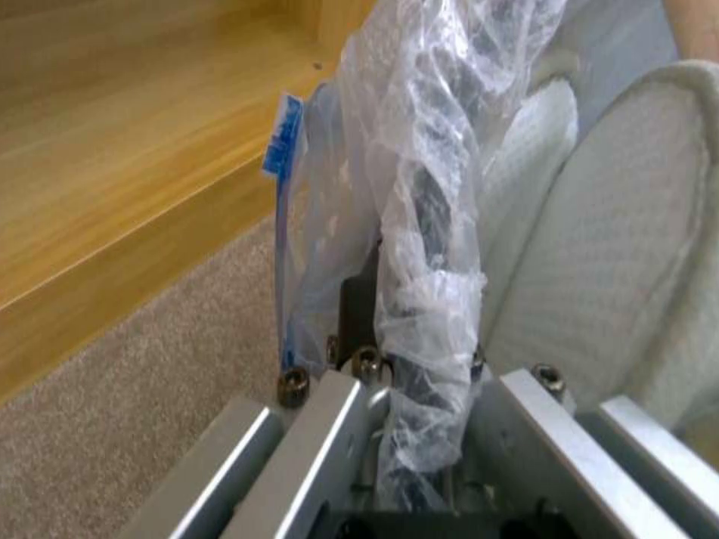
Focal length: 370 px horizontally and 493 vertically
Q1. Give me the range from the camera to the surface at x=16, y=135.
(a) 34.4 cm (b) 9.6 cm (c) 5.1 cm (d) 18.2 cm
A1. a

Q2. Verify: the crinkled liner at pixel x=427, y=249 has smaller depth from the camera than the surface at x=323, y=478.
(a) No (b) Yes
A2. a

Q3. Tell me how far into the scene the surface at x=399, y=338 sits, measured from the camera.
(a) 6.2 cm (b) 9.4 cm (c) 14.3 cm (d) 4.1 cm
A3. b

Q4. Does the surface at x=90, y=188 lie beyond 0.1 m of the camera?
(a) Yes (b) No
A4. a

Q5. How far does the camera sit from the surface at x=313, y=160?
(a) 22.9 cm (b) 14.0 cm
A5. b

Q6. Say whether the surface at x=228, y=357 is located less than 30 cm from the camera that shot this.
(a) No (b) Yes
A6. a

